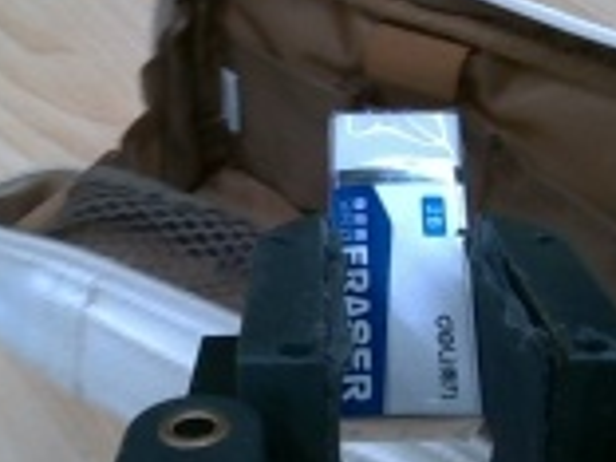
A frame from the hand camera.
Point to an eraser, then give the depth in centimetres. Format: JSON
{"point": [400, 274], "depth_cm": 10.2}
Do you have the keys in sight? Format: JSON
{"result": false}
